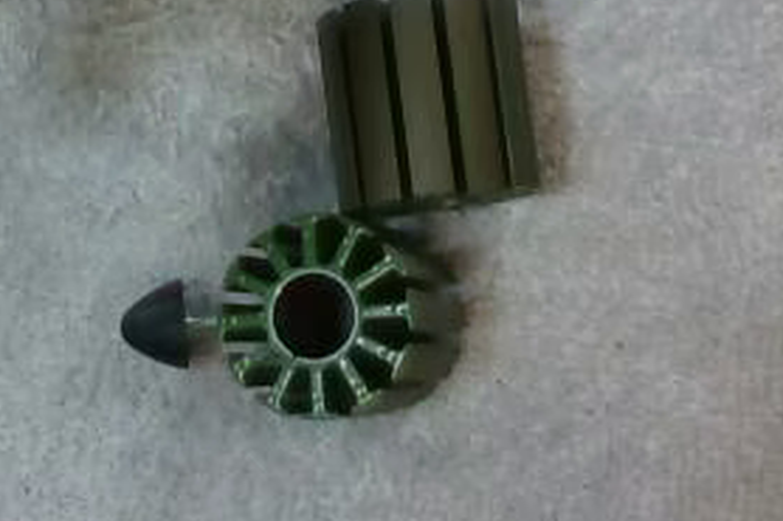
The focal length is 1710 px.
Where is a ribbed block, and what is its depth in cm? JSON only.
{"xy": [429, 97], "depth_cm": 32.5}
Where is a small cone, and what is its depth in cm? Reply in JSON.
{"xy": [156, 325], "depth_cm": 37.1}
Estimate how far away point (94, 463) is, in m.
0.389
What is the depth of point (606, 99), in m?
0.348
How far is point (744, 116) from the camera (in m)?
0.337
